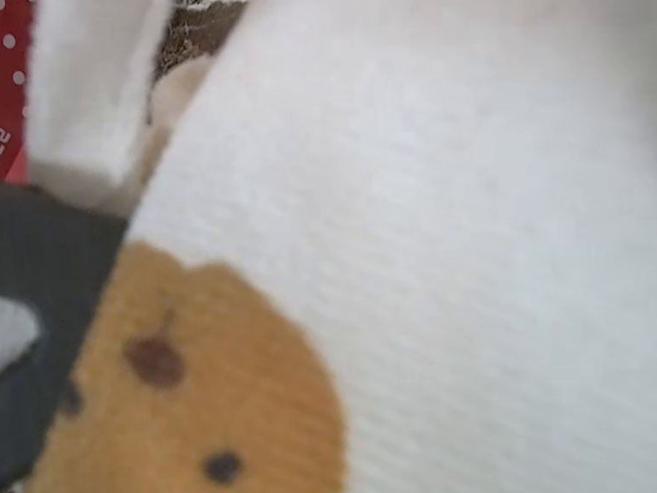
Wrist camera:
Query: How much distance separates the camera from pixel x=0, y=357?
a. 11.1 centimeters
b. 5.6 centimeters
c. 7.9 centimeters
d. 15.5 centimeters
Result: b
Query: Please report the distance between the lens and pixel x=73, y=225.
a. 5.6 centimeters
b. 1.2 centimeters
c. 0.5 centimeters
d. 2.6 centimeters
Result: a
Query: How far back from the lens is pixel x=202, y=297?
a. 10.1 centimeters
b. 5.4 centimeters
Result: b
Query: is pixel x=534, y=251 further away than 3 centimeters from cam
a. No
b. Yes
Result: b
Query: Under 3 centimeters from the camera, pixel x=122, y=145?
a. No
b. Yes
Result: a
